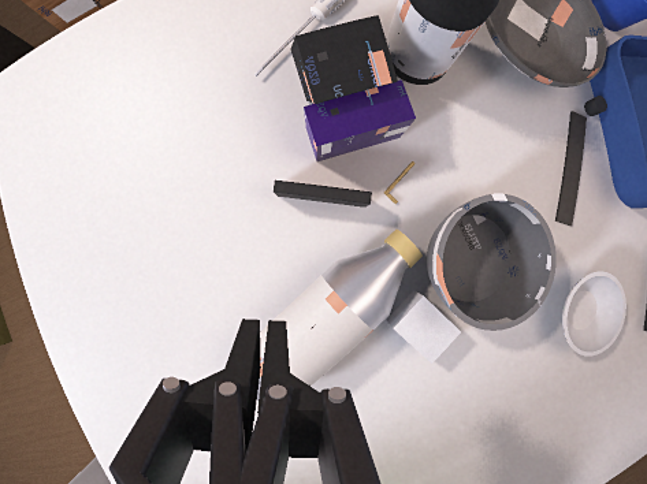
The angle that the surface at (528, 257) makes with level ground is 81°.
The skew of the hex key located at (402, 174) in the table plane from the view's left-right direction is 47°.
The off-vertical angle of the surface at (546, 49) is 90°.
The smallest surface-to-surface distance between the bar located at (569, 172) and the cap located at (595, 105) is 0.6 cm.
